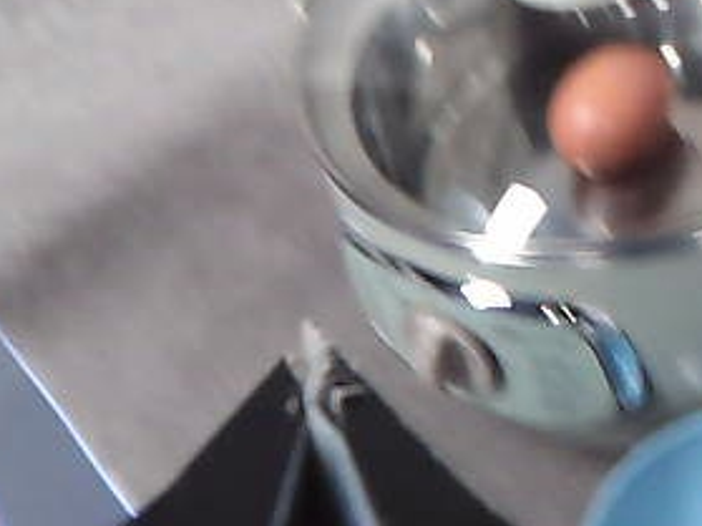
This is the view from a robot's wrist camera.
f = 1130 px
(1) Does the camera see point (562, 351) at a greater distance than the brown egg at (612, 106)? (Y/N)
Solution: N
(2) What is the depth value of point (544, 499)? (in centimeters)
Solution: Approximately 44.9 cm
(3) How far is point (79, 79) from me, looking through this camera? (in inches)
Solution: Approximately 28.8 in
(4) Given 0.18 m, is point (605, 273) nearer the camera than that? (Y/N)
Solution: N
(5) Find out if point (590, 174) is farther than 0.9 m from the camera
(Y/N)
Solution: N
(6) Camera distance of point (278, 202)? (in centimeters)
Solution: Approximately 60.0 cm
